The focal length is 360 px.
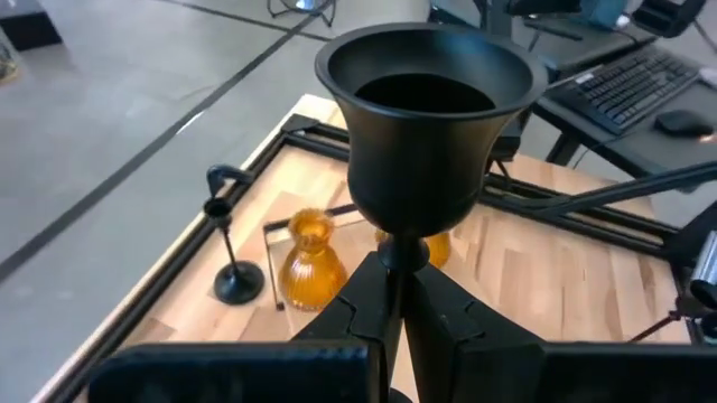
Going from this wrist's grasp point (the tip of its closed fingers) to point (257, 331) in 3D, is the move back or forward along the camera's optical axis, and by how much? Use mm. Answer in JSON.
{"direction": "forward", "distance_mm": 368}

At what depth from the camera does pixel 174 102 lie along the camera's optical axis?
2.29m

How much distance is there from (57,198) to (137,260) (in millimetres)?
585

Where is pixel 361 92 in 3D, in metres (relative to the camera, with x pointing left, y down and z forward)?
(0.000, -0.028, 0.091)

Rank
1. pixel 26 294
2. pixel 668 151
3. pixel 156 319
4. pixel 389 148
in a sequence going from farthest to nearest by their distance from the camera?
pixel 26 294
pixel 668 151
pixel 156 319
pixel 389 148

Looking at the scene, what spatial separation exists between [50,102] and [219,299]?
2481 millimetres

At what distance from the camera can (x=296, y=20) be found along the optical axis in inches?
127.22

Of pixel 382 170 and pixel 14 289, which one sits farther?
pixel 14 289

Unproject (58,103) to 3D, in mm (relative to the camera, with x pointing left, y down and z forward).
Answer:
(1831, -614, 2167)

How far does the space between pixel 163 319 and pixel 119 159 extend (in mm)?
1809

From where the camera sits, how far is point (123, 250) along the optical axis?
1.54 metres

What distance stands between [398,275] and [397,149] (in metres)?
0.04

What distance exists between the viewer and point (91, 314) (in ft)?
4.40

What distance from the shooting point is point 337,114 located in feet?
2.67

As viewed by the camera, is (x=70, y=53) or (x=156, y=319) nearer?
(x=156, y=319)

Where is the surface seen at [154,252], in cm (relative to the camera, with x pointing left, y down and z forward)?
(89.5, 20.5, 155.2)

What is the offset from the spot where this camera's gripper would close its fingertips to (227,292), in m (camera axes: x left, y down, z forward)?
(0.196, 0.103, 0.392)

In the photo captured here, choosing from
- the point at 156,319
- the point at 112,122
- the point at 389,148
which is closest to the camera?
the point at 389,148

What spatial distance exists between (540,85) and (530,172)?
0.74 metres

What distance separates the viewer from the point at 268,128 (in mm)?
2217

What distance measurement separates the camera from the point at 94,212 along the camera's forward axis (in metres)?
1.67

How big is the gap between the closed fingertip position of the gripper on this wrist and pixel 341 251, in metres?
0.29

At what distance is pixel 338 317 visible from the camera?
67 mm

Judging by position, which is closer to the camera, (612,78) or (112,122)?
(612,78)

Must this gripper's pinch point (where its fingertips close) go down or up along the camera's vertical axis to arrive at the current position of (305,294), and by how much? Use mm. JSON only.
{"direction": "down", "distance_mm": 66}

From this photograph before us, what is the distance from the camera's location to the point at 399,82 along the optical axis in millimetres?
96

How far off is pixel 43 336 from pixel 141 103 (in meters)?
1.49
